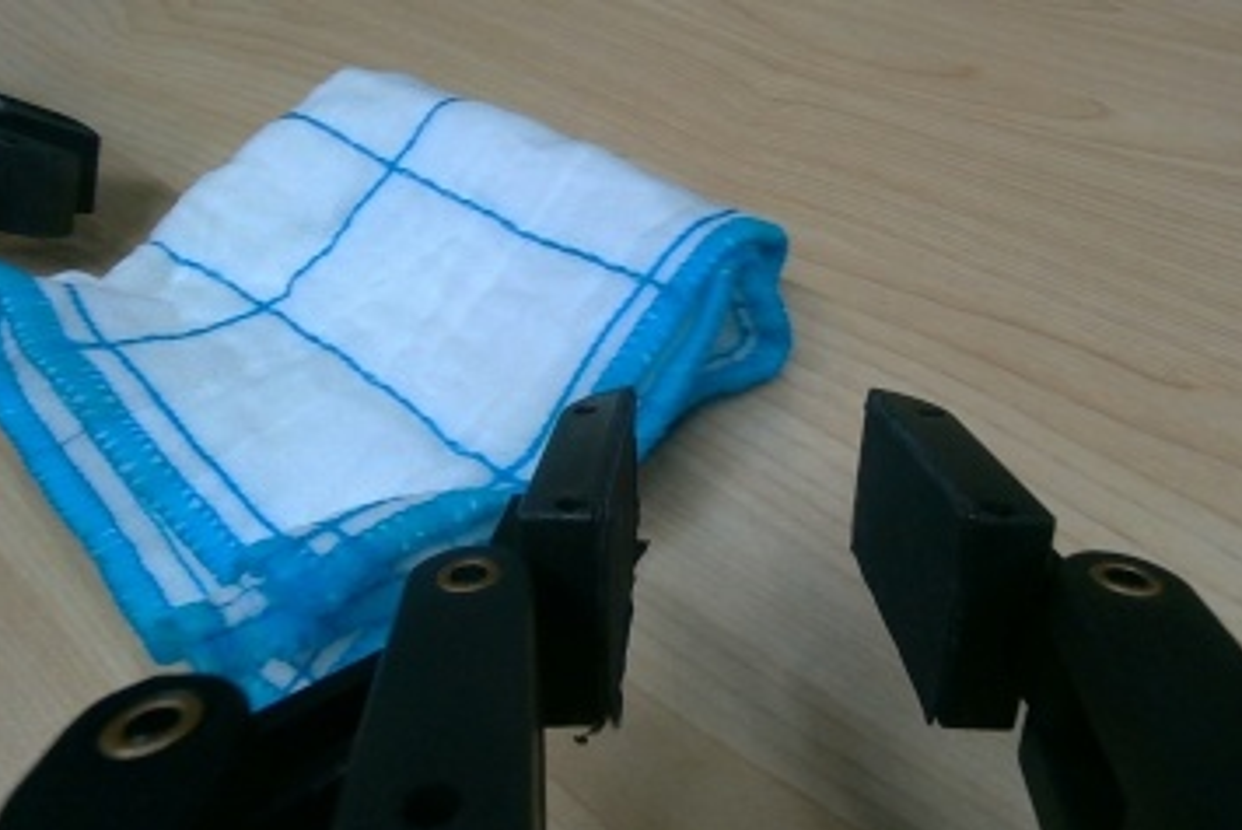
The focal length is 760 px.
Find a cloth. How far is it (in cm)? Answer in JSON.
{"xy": [337, 316], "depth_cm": 16.2}
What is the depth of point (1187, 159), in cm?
20.8
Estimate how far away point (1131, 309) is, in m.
0.18
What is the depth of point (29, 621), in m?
0.15
